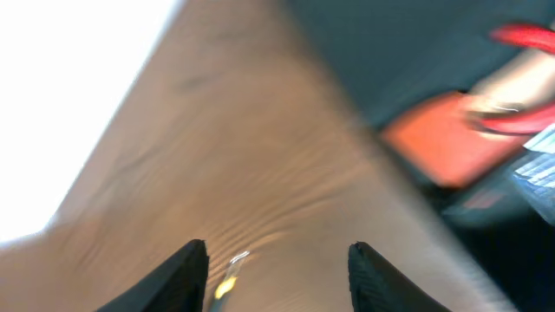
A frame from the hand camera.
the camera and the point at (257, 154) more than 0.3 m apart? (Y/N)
Y
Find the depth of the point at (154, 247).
Maybe 0.505 m.
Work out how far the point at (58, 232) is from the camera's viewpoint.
0.628 m from the camera.
